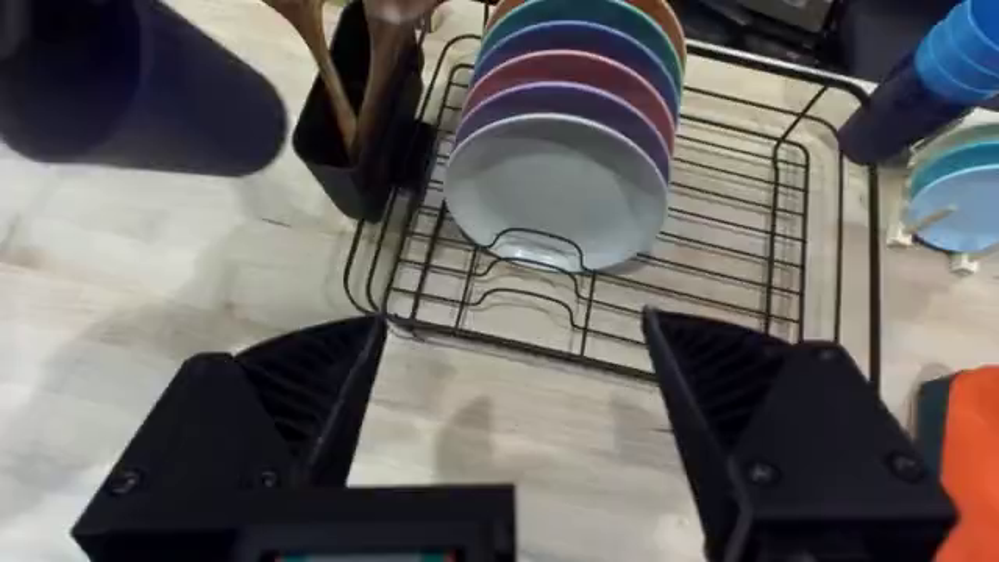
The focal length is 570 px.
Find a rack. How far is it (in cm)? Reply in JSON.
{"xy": [760, 263], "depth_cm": 54.9}
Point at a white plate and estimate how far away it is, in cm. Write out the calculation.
Location: (550, 174)
Edge pixels: (446, 172), (663, 209)
Size in the image = sqrt((663 - 446)^2 + (209 - 172)^2) = 220 px
Real size: about 17.1 cm
Distance = focal length * real size / size in the image = 570 * 17.1 / 220 = 44.3 cm
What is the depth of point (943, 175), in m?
0.499
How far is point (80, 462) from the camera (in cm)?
44.1
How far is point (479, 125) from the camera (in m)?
0.417
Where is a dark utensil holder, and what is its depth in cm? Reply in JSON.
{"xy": [355, 180], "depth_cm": 41.5}
